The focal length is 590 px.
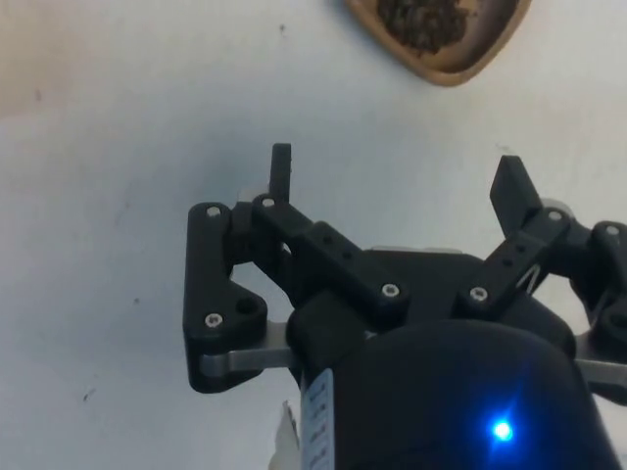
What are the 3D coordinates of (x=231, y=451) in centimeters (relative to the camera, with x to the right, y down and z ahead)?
(-7.5, 18.4, 53.5)

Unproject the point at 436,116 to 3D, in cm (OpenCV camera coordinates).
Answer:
(6.7, -7.2, 33.1)

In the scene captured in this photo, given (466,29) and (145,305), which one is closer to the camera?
(466,29)

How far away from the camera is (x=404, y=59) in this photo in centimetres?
29.7

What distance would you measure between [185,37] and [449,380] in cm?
24.4

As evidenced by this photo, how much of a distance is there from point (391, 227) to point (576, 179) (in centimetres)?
11.5

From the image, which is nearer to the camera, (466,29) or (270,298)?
(466,29)

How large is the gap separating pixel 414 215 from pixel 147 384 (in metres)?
0.249

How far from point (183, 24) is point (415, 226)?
0.183 m

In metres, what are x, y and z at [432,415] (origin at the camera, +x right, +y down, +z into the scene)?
(0.020, 0.029, 0.102)

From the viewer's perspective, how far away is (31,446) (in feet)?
1.672

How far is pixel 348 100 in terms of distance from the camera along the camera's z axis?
1.057 feet

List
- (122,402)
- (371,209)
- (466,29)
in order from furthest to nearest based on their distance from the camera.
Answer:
(122,402) → (371,209) → (466,29)

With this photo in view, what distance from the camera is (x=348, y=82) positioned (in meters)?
0.316

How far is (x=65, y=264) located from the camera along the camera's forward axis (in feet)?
1.261

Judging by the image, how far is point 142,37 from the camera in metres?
0.294

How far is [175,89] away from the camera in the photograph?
0.313 meters

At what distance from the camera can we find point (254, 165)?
1.133 feet

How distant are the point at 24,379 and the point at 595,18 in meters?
0.446

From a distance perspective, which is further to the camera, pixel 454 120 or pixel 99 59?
pixel 454 120

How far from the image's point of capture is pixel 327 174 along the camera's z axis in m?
0.352

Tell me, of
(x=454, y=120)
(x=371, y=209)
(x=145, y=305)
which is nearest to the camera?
(x=454, y=120)

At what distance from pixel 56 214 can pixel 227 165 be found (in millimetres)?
109
